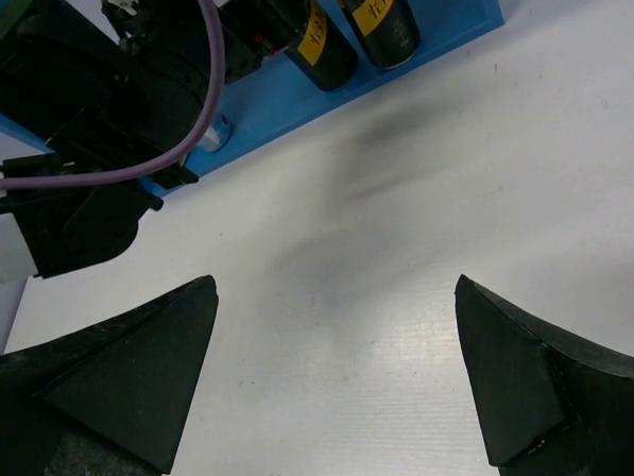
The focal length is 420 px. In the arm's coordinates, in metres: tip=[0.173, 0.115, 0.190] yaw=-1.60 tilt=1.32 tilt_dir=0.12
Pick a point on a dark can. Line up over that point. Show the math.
Dark can: at (378, 14)
Where the gripper would land: (481, 353)
Offset right in the image: about -0.033 m
Offset up in the image: about 0.283 m
Image right, in the arm's axes = (cos(yaw), sin(yaw)) = (cos(-1.60), sin(-1.60)) = (-0.029, -1.000)
Image up, in the arm's axes = (-sin(yaw), cos(yaw)) = (1.000, -0.029)
Move = offset right * image right + offset up * image up = -0.033 * (-0.029, -1.000) + 0.283 * (1.000, -0.029) = (0.284, 0.025) m
Target = tip + move = (0.173, 0.115) + (0.284, 0.025) = (0.457, 0.140) m
Distance to move = sqrt(0.284^2 + 0.025^2) = 0.285 m
Lined up to begin with (within 0.02 m)? 0.285 >= 0.02, so no
